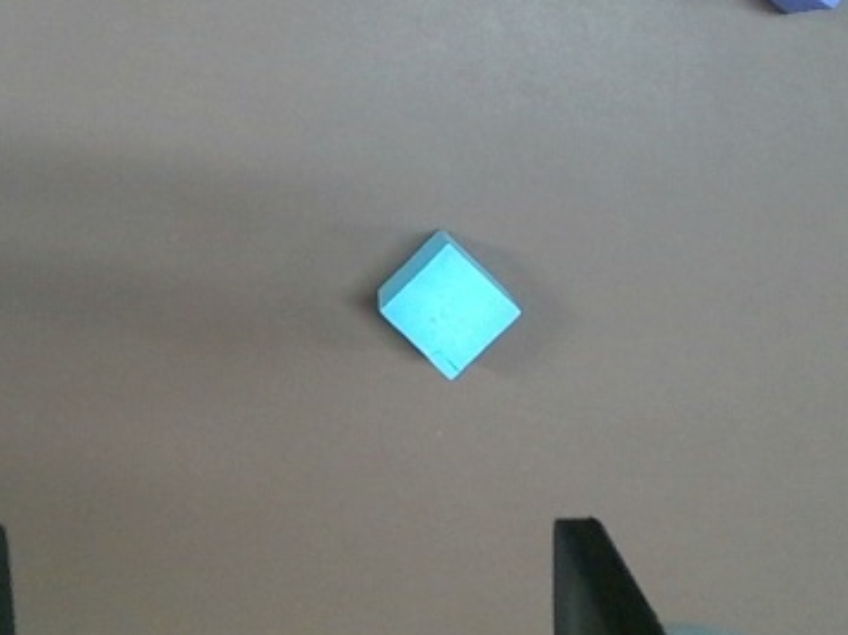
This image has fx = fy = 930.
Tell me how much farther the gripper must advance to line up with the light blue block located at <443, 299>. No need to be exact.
38 cm
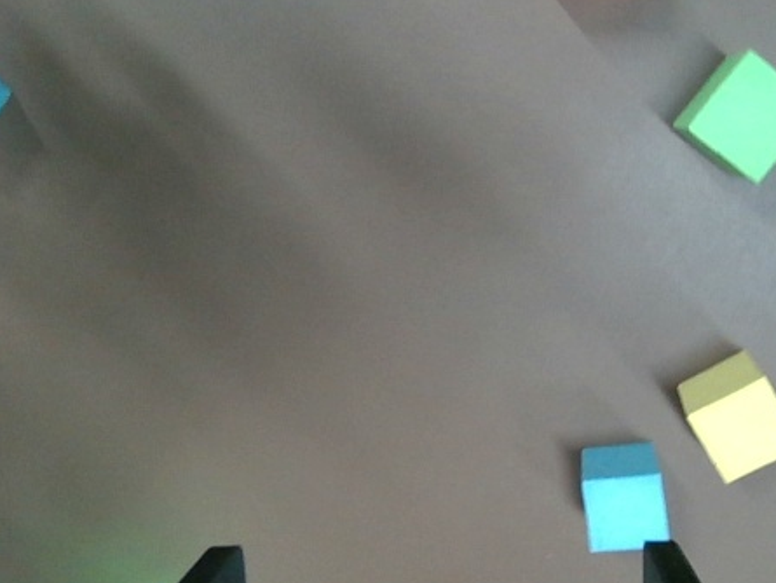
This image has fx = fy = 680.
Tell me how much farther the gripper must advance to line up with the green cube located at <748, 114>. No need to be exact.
28 cm
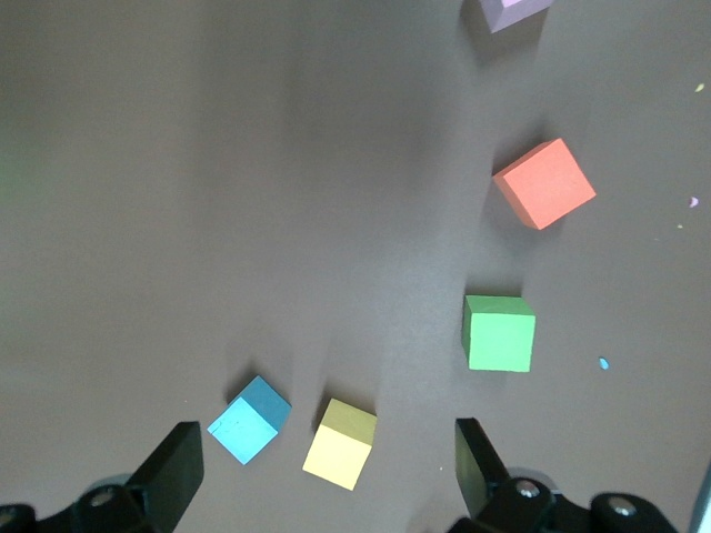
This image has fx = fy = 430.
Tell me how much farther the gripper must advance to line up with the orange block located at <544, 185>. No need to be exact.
24 cm
